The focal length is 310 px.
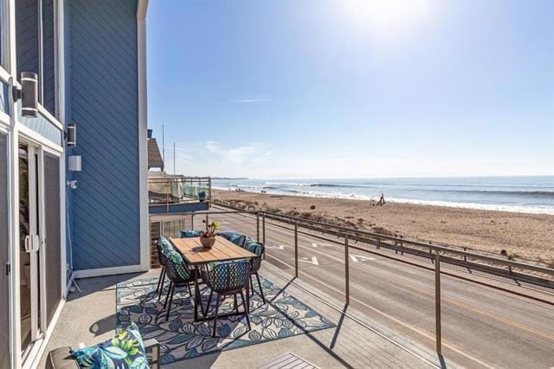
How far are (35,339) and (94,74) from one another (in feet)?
13.1

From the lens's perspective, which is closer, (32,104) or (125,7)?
(32,104)

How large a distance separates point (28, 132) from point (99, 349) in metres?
1.87

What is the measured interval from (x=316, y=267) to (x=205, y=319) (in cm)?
464

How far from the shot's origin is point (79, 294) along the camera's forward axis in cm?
422

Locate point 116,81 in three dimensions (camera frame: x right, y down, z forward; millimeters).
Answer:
(-2714, -1733, 5188)

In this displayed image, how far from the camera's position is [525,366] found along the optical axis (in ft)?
9.85

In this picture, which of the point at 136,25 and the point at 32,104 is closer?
the point at 32,104

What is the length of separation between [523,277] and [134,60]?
5.88 meters

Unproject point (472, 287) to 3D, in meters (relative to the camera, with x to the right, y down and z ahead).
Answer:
(3.94, 2.07, 6.20)

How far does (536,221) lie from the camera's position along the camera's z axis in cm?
1950

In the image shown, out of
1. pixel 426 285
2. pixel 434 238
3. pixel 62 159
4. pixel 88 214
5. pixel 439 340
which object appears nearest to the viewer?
pixel 439 340

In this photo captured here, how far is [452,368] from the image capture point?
2455mm

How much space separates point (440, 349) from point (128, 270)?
475 centimetres

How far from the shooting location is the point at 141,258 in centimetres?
537

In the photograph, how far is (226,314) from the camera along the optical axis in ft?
11.0

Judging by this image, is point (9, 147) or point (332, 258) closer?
point (9, 147)

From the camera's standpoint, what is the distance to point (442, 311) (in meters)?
4.73

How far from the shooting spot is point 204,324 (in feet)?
10.7

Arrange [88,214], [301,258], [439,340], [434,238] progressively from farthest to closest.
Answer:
[434,238] → [301,258] → [88,214] → [439,340]

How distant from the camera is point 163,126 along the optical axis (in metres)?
22.4

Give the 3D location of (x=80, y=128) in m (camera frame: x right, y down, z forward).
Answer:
(-3.17, -0.90, 4.96)

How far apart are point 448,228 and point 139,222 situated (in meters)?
17.7
